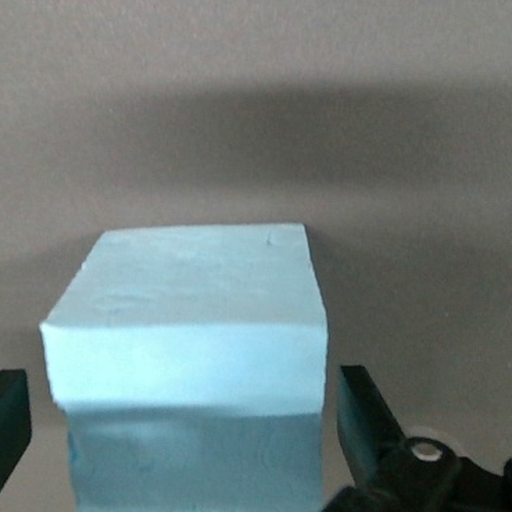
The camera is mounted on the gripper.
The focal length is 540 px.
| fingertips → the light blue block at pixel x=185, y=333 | 7 centimetres |
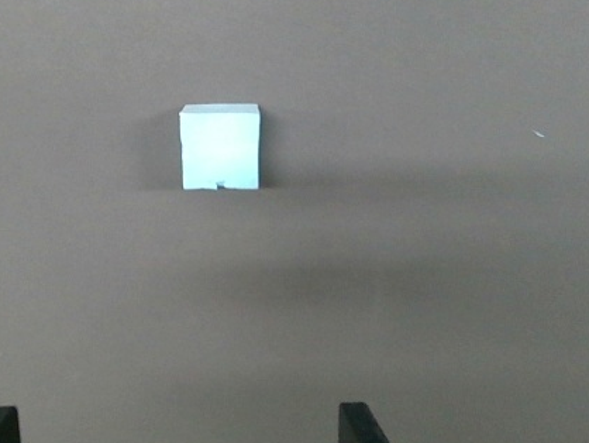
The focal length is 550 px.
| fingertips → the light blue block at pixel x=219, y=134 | 28 centimetres |
